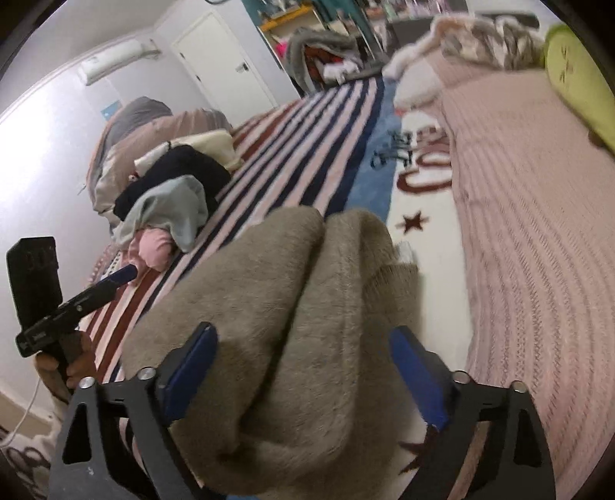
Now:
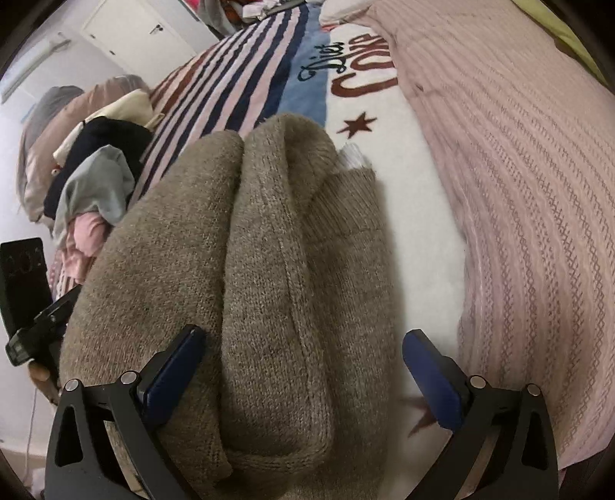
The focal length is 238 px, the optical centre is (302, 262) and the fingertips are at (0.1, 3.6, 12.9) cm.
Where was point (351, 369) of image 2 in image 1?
[371, 408]
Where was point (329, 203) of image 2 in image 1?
[380, 286]
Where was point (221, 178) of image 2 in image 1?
[302, 239]
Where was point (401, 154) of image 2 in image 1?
[441, 254]
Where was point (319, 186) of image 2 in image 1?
[376, 272]
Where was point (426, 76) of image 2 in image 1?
[473, 185]
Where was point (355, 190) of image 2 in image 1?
[401, 280]
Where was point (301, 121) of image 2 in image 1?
[372, 218]
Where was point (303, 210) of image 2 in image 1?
[364, 282]
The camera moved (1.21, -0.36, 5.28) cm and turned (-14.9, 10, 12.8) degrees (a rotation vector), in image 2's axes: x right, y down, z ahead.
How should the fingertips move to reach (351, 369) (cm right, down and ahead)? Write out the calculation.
Match in image 1: (371, 408)
Lens distortion: too large to triangulate
Depth ≈ 11.0 cm
Right of the camera ≈ 2.5 cm
Down from the camera ≈ 5.4 cm
Offset = (right, down, depth) - fingertips = (2.5, 5.4, 11.0) - (0.1, 3.6, 12.9) = (2.4, 1.8, -1.9) cm
Between the fingers? maybe
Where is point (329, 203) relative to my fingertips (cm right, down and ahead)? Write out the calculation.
Match in image 1: (380, 286)
Lens distortion: too large to triangulate
Depth ≈ 14.5 cm
Right of the camera = (x - centre x) · depth / focal length = (329 - 302) · 14.5 / 238 = 1.6 cm
Down from the camera = (y - centre y) · depth / focal length = (203 - 262) · 14.5 / 238 = -3.6 cm
Offset = (right, down, depth) - fingertips = (1.6, -3.6, 14.5) - (0.1, 3.6, 12.9) = (1.5, -7.2, 1.6) cm
Between the fingers? no
